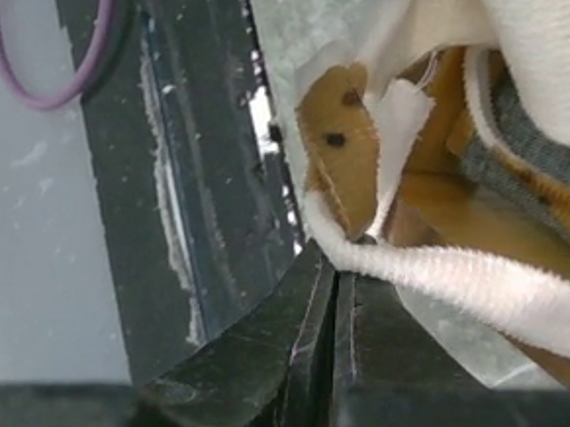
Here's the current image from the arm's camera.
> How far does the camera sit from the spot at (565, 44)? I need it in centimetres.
around 11.5 centimetres
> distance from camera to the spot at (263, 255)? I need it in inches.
around 13.0 inches
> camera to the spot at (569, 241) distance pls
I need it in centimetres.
around 16.6 centimetres
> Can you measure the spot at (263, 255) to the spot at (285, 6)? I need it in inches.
around 4.2 inches
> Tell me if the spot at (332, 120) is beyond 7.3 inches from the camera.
no
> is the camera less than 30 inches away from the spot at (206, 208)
yes
